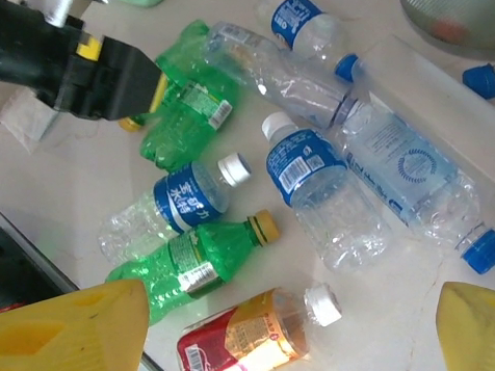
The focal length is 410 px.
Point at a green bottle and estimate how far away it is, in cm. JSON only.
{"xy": [198, 261], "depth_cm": 35.1}
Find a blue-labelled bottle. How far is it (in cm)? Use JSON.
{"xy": [190, 196], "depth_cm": 37.6}
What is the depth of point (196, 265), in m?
0.350
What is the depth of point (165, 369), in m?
0.382
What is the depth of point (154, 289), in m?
0.356
